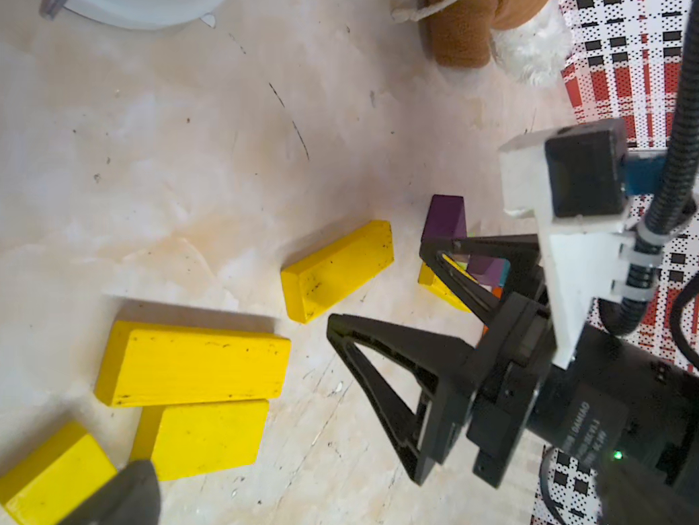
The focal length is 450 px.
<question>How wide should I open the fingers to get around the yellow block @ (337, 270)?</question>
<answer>3.3 cm</answer>
